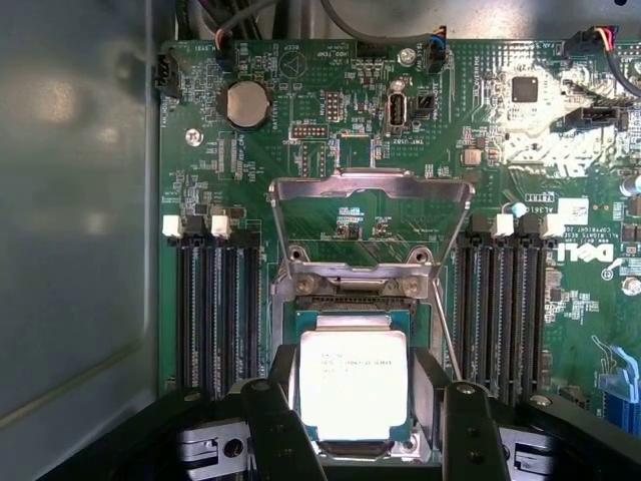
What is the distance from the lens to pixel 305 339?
14.1cm

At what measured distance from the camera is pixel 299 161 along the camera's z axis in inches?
6.90

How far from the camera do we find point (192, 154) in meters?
0.18

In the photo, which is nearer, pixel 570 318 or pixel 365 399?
pixel 365 399

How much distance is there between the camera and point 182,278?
0.17 m

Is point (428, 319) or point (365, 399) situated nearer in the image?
point (365, 399)

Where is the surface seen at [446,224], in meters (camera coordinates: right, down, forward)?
(0.056, -0.009, 0.173)

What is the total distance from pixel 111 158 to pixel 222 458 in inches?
4.43

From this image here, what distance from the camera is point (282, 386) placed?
0.367 feet

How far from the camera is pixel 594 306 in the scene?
0.17 metres

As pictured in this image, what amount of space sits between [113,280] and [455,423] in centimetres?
12.7

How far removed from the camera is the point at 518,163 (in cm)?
17.1

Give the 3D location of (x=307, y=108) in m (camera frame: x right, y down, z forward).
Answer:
(-0.005, -0.060, 0.174)

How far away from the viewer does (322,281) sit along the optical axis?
172mm

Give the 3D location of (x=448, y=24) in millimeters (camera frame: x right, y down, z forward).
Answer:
(60, -103, 183)

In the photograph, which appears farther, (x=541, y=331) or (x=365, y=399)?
(x=541, y=331)

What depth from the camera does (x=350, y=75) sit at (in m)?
0.17

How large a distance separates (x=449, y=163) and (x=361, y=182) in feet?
0.24

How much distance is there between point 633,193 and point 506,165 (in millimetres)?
55

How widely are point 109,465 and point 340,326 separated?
90 millimetres

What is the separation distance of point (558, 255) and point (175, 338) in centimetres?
17.4
